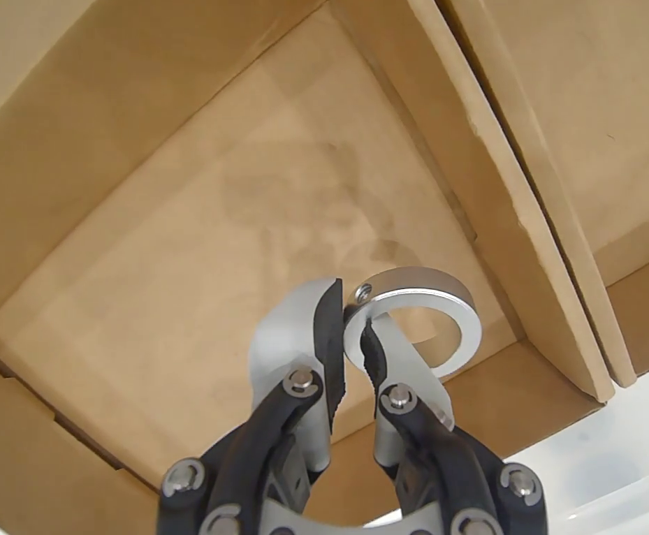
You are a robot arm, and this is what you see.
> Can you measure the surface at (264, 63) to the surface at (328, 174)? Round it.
6 centimetres
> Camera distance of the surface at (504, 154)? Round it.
11 centimetres
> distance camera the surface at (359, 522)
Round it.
16 centimetres
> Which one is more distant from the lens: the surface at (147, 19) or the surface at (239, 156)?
The surface at (239, 156)
